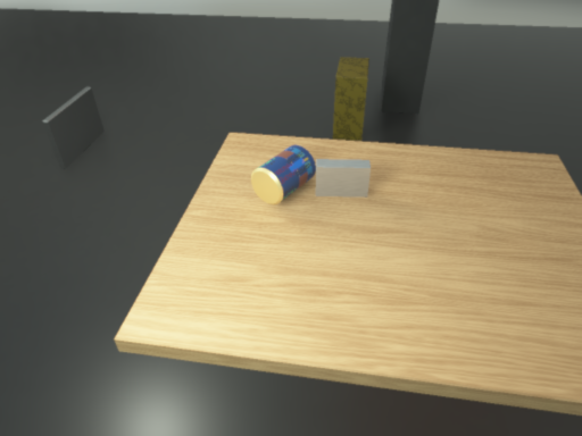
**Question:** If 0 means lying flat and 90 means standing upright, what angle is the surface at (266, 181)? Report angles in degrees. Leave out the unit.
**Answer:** 89

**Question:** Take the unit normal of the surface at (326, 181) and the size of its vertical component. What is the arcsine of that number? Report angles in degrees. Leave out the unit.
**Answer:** 0

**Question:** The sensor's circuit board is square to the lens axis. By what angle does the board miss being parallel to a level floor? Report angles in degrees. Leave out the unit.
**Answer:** 51

